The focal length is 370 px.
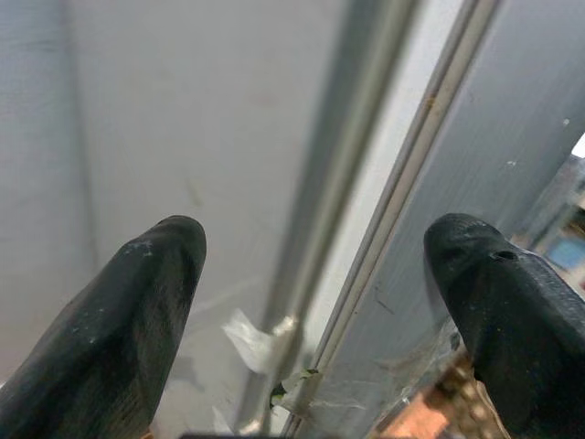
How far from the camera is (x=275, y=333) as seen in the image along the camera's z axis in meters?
0.187

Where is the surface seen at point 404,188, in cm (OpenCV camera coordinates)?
(3.2, -0.9, 11.0)

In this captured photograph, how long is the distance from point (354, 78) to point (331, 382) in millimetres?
134

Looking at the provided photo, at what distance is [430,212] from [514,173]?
31mm

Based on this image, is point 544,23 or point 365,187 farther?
point 365,187

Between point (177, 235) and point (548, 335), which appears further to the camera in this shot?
point (177, 235)

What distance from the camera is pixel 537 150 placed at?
0.382 ft

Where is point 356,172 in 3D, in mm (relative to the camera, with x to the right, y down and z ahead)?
(20, -15, 120)

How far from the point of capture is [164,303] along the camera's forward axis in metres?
0.073

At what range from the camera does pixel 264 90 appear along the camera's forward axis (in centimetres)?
14.3

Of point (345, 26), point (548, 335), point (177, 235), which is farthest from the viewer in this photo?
point (345, 26)

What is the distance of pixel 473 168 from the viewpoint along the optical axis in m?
0.110

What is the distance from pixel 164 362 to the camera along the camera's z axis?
77 millimetres

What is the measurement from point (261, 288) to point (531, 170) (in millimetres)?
124

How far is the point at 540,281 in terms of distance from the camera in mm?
66

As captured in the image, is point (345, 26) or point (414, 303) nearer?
point (345, 26)

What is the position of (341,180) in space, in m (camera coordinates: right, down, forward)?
(0.015, -0.013, 0.126)

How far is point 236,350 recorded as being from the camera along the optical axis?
225 millimetres

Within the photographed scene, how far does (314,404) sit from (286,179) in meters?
0.117

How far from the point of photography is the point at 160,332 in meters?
0.073

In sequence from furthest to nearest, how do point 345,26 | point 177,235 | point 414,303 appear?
1. point 414,303
2. point 345,26
3. point 177,235

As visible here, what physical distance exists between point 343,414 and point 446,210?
134 millimetres

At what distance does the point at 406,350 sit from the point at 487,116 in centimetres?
10.9
